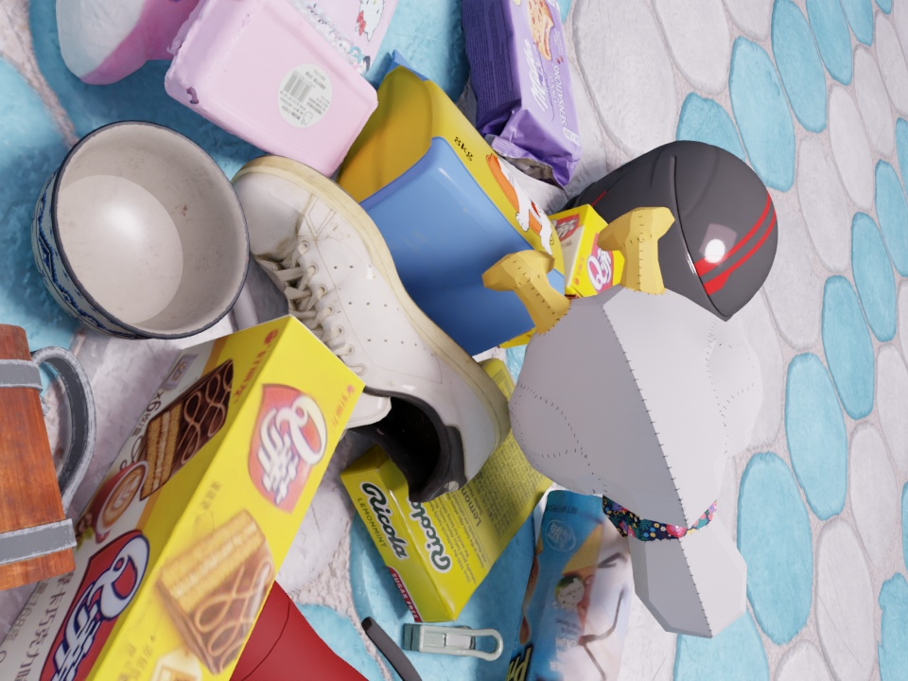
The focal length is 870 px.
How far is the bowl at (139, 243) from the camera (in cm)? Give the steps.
Edge pixels: (31, 229), (247, 229)
Physical size parallel to the image plane ≈ 11.7 cm
Size in the image = 247 - 31 = 216 px
Depth = focal length * physical size / size in the image = 870 * 11.7 / 216 = 47.1 cm
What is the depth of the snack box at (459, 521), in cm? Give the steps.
Edge pixels: (369, 450), (457, 618)
Physical size parallel to the image plane ≈ 13.9 cm
Size in the image = sqrt((457 - 369)^2 + (618 - 450)^2) = 190 px
Depth = focal length * physical size / size in the image = 870 * 13.9 / 190 = 63.6 cm
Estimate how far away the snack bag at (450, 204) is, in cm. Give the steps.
Edge pixels: (380, 83), (564, 289)
Physical size parallel to the image plane ≈ 20.7 cm
Size in the image = sqrt((564 - 380)^2 + (289 - 83)^2) = 276 px
Depth = focal length * physical size / size in the image = 870 * 20.7 / 276 = 65.2 cm
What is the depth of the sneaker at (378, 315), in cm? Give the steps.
Edge pixels: (242, 167), (474, 477)
Physical size parallel to the image plane ≈ 23.7 cm
Size in the image = sqrt((474 - 242)^2 + (477 - 167)^2) = 387 px
Depth = focal length * physical size / size in the image = 870 * 23.7 / 387 = 53.3 cm
